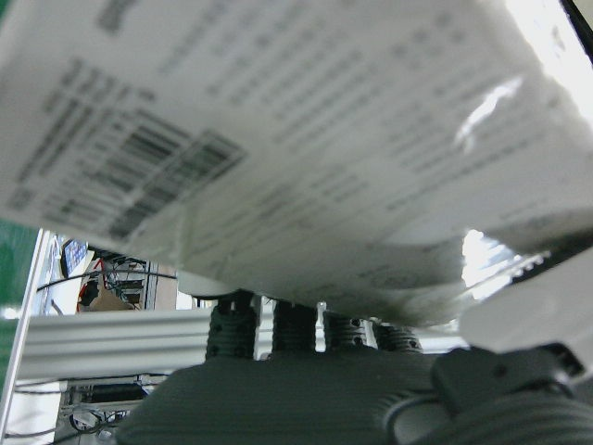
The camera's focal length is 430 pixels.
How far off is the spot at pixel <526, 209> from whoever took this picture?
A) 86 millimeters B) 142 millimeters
A) 86 millimeters

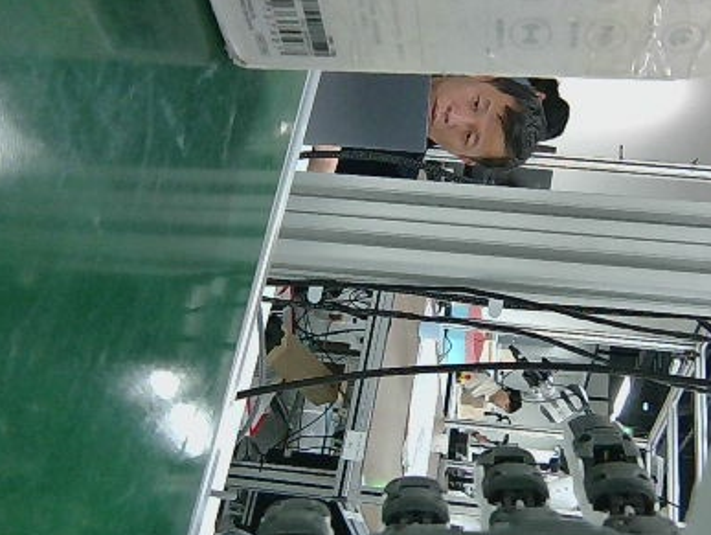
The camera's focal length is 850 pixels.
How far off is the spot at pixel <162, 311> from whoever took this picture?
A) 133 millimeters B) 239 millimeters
B) 239 millimeters

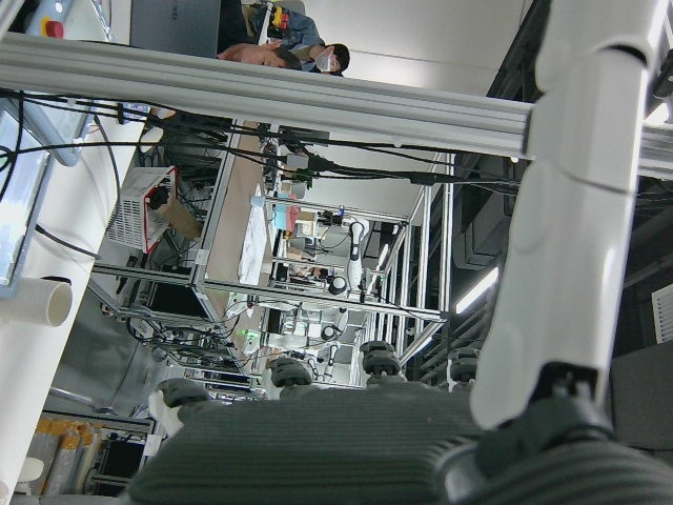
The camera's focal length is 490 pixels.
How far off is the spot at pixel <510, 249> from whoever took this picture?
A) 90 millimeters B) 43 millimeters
A) 90 millimeters

